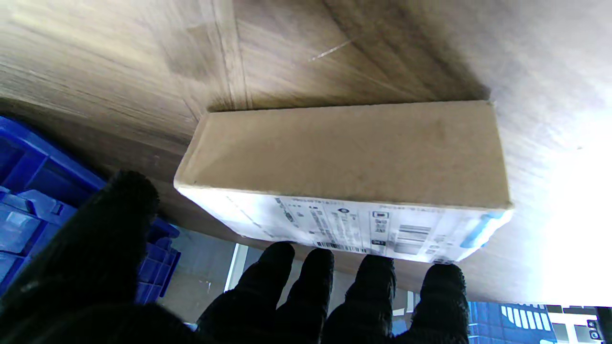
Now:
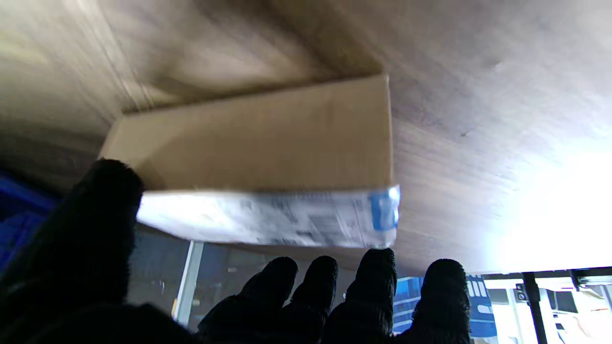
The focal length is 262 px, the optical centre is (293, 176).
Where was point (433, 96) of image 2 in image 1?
[558, 106]
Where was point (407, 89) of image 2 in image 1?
[529, 98]
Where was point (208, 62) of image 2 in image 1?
[322, 70]
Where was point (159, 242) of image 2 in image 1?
[208, 243]
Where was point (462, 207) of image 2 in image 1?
[550, 227]
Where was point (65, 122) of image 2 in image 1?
[162, 124]
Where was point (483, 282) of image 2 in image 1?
[547, 314]
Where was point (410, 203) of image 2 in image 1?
hidden
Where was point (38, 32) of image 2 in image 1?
[168, 41]
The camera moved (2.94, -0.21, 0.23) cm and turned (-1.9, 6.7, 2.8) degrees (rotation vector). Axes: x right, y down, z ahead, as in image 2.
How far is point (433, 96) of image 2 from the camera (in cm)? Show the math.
Match in image 1: (558, 106)
Lens distortion: small
Corrected for the turn = (558, 106) rotated by (1.9, -6.7, -2.8) degrees = (501, 93)
Parallax in x = 501 - 433 = 68 px
Pixels from centre = 501 - 293 = 208 px
Depth = (focal length * move right - pixels from centre * move ahead) / parallax = (262 * 2.94 - 208 * 0.23) / 68 = (770.28 - 47.84) / 68 = 722.44 / 68 = 10.6 cm
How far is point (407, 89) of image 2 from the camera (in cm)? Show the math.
Match in image 1: (529, 98)
Lens distortion: small
Corrected for the turn = (529, 98) rotated by (1.9, -6.7, -2.8) degrees = (477, 86)
Parallax in x = 477 - 407 = 70 px
Pixels from centre = 477 - 293 = 184 px
Depth = (focal length * move right - pixels from centre * move ahead) / parallax = (262 * 2.94 - 184 * 0.23) / 70 = (770.28 - 42.32) / 70 = 727.96 / 70 = 10.4 cm
